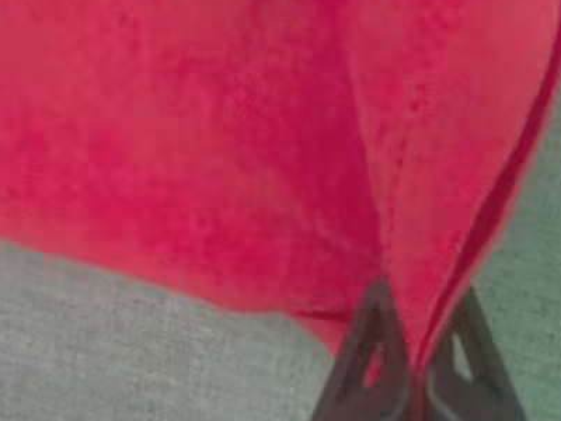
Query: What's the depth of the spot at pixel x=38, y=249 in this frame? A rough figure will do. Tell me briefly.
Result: 13 centimeters.
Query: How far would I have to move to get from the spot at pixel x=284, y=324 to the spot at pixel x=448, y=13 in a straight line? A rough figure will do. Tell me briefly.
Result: I'd say 6 centimeters.
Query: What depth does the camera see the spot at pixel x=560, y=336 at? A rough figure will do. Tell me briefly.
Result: Somewhere near 11 centimeters.
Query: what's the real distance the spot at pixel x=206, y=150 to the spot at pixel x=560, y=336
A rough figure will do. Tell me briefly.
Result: Roughly 7 centimeters in a straight line.
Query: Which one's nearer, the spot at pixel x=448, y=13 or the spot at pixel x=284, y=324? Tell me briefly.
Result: The spot at pixel x=448, y=13 is the nearer one.
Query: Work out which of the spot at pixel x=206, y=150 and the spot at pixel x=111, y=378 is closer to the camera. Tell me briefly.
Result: The spot at pixel x=206, y=150 is in front.
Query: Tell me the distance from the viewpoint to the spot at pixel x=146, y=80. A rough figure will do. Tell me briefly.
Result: Estimated at 11 centimeters.
